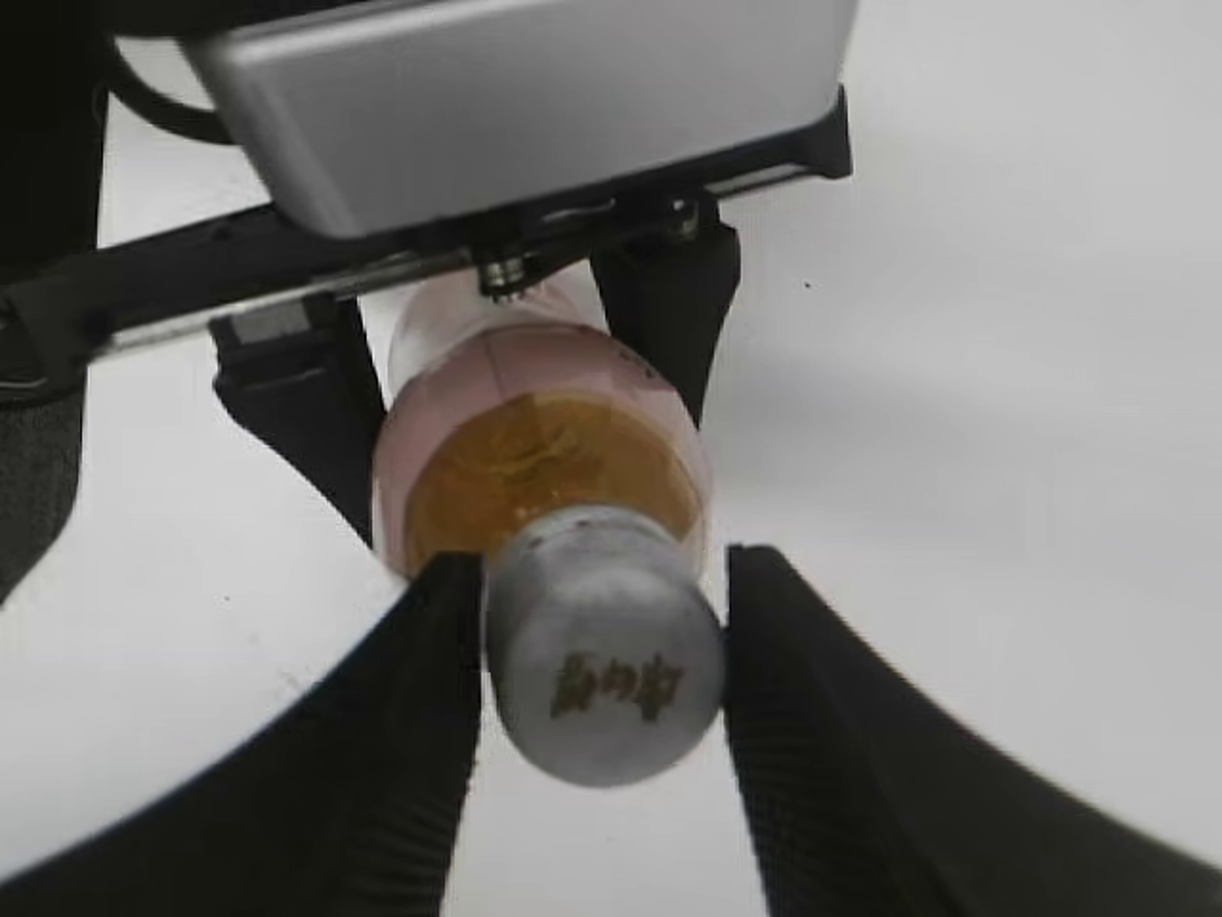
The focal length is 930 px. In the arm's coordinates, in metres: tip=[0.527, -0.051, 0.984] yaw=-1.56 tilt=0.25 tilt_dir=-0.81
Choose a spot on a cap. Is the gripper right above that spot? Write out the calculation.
Cap: pixel (606, 650)
Where the gripper would land: (606, 620)
Gap right in the image ≈ -0.003 m
Gap up in the image ≈ 0.002 m
Image right, in the arm's axes = (cos(yaw), sin(yaw)) = (cos(-1.56), sin(-1.56)) = (0.011, -1.000)
Image up, in the arm's axes = (-sin(yaw), cos(yaw)) = (1.000, 0.011)
Move = gap right * image right + gap up * image up = -0.003 * (0.011, -1.000) + 0.002 * (1.000, 0.011) = (0.002, 0.003) m
New position = tip + move = (0.527, -0.051) + (0.002, 0.003) = (0.529, -0.048) m
Length of the move = sqrt(0.002^2 + 0.003^2) = 0.004 m
Lined up (within 0.02 m)? 0.004 < 0.02, so yes
